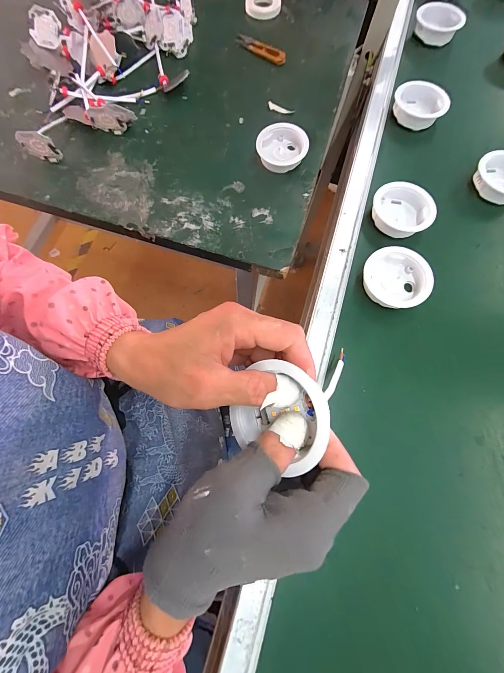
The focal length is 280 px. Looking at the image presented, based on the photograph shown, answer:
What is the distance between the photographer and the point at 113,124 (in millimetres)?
396

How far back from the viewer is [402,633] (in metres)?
0.642

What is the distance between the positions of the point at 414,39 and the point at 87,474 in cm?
77.1

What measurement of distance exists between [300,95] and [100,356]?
521 mm

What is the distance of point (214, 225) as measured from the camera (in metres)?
0.382

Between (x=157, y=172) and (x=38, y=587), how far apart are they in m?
0.456

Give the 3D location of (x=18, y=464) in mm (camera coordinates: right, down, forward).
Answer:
(-146, 79, 173)

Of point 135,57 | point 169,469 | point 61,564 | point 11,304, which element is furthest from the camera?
point 135,57

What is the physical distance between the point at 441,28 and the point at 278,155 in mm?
326

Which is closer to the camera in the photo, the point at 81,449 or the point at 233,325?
the point at 233,325

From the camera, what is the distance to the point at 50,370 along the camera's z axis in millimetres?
199

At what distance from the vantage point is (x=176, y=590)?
0.160 m

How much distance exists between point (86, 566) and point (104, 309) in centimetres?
19.1

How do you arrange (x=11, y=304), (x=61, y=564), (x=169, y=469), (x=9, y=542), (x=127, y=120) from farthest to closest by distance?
(x=127, y=120) → (x=169, y=469) → (x=11, y=304) → (x=61, y=564) → (x=9, y=542)

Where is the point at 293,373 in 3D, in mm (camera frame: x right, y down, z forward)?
(26, 23, 185)

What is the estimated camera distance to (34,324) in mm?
233

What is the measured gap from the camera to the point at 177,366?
177 mm

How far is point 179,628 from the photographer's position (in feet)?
0.572

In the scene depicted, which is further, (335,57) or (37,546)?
(335,57)

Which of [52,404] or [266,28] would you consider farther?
[266,28]

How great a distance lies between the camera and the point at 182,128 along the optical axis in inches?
16.65

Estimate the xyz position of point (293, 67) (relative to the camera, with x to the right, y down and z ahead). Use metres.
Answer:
(0.071, -0.466, 0.468)

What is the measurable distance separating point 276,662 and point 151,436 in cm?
97.1
